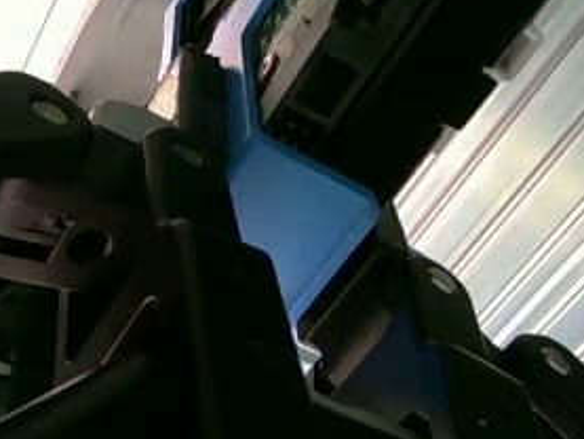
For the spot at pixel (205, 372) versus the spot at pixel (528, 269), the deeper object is the spot at pixel (528, 269).
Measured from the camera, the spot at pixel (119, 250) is 11.1 cm away.
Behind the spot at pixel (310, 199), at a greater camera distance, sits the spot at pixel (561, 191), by 38.8 cm.
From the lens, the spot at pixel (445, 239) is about 53.5 cm away.
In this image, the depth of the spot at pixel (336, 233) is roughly 13.8 cm.
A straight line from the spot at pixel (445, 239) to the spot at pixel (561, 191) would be 7.5 cm long.
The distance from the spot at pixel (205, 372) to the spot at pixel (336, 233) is 6.2 cm.
